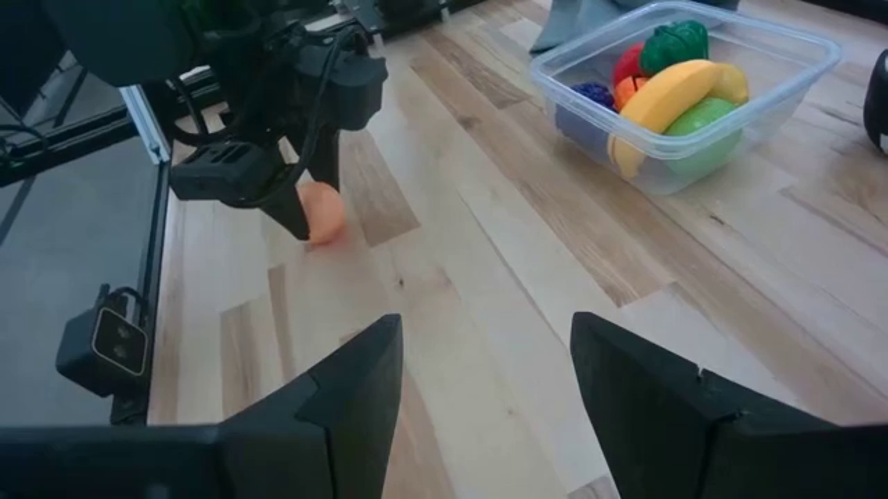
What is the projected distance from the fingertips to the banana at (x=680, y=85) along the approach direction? 24.5 cm
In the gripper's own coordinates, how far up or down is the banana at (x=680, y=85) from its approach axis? up: 5.5 cm
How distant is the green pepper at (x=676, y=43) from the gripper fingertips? 33.2 cm
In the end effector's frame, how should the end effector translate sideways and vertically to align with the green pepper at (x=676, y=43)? right: 16.3 cm, then up: 8.5 cm
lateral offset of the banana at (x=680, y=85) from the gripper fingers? right: 15.6 cm
